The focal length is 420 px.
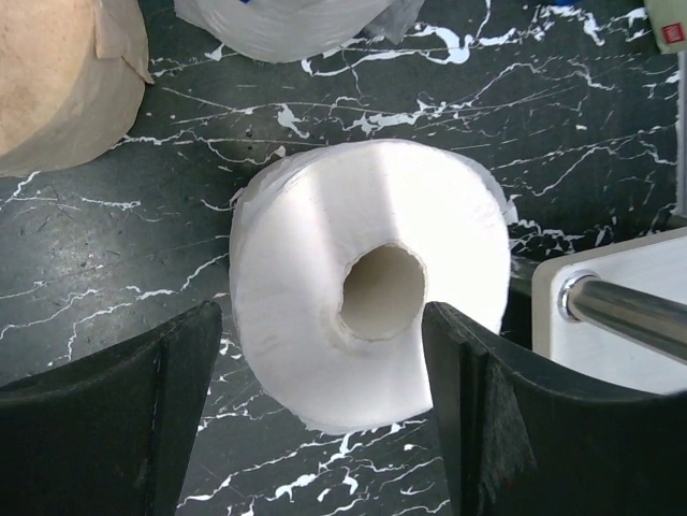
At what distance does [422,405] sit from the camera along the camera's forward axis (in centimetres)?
17.1

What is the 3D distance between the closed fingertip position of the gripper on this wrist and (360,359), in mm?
27

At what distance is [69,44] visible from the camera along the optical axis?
109mm

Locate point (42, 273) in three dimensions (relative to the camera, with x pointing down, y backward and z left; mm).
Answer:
(6, -212, 153)

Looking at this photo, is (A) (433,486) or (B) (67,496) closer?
(B) (67,496)

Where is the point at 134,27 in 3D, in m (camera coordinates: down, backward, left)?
(-0.092, -0.164, 0.082)

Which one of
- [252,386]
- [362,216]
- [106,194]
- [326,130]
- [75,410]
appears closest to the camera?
[75,410]

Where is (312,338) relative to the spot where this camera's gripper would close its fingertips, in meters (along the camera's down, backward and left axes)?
(0.011, -0.003, 0.003)

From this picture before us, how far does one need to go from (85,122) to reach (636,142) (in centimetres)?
34.3

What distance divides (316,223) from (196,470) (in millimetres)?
202

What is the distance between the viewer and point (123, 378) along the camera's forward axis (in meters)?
0.08

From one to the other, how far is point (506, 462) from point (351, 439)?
0.741 feet

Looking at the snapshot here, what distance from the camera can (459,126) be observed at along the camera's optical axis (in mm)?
261

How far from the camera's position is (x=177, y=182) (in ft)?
0.73

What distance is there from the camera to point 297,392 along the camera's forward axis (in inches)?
6.12

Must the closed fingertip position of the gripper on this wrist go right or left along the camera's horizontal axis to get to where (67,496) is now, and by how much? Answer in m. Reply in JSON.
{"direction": "left", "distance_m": 0.036}

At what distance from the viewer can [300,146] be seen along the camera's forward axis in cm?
23.6

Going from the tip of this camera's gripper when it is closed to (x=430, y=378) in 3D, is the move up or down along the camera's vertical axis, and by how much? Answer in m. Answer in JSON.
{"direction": "down", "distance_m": 0.021}

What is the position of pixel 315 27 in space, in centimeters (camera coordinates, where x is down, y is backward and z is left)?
(-9.3, -16.6, 1.2)

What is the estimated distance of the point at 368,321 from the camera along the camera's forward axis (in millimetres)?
167

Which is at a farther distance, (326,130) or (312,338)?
(326,130)

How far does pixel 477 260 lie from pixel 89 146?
161 millimetres

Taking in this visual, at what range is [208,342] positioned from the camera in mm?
134

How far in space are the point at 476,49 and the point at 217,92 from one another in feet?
0.51

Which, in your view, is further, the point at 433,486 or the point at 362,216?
the point at 433,486

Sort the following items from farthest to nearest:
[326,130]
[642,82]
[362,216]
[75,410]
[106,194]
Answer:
[642,82], [326,130], [106,194], [362,216], [75,410]

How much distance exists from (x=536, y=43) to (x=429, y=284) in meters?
0.20
